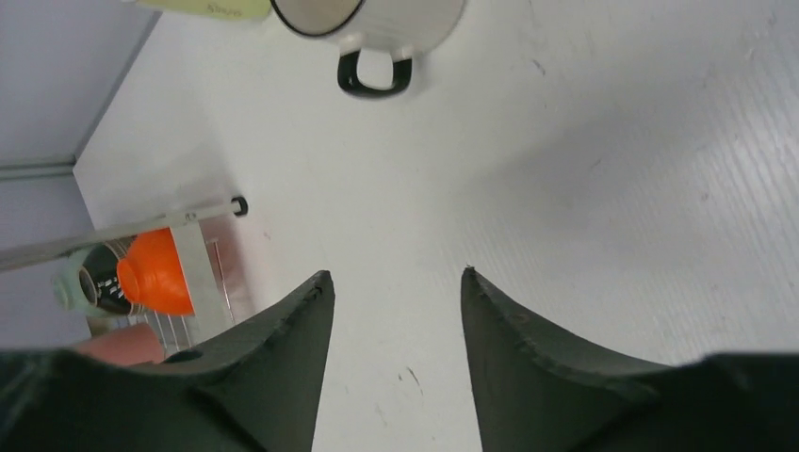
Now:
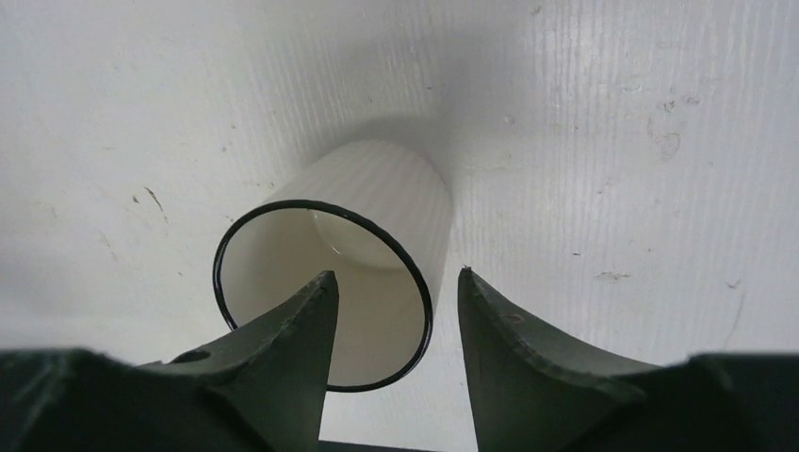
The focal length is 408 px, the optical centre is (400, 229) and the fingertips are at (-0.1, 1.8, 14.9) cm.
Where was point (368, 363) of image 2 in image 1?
out of view
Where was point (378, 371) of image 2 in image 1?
out of view
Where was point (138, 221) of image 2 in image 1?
[401, 394]
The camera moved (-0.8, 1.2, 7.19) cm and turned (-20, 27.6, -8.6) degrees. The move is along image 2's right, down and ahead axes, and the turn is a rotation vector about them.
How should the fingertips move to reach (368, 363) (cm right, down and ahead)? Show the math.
In image 1: out of view, so can't triangulate
Depth by eye ≈ 15.1 cm
Right of the camera = (x − centre x) × depth ÷ focal length = (368 − 400) × 15.1 ÷ 408 = -1.2 cm
Down from the camera = (y − centre y) × depth ÷ focal length = (363 − 229) × 15.1 ÷ 408 = 5.0 cm
From the fingertips = (right, down, depth) − fingertips = (-1.2, 5.0, 15.1) − (-0.1, 1.8, 14.9) = (-1.1, 3.2, 0.2) cm
Would closing now pinch that exact spot? no
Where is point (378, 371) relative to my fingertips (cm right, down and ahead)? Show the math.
In image 1: out of view, so can't triangulate
Depth by eye ≈ 14.6 cm
Right of the camera = (x − centre x) × depth ÷ focal length = (378 − 400) × 14.6 ÷ 408 = -0.8 cm
Down from the camera = (y − centre y) × depth ÷ focal length = (371 − 229) × 14.6 ÷ 408 = 5.1 cm
From the fingertips = (right, down, depth) − fingertips = (-0.8, 5.1, 14.6) − (-0.1, 1.8, 14.9) = (-0.7, 3.3, -0.3) cm
Would closing now pinch that exact spot? no
